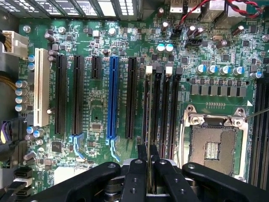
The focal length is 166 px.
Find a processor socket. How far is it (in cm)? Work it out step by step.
Position in the image: (214, 147)
Endpoints: (180, 139), (247, 144)
Size in pixels = sqrt((247 - 180)^2 + (144 - 139)^2) = 67 px
Real size: about 7.6 cm
Distance from the camera = focal length * real size / size in pixels = 166 * 7.6 / 67 = 18.8 cm
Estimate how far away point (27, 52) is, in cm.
19.1
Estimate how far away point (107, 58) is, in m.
0.19
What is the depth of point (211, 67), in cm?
17.7
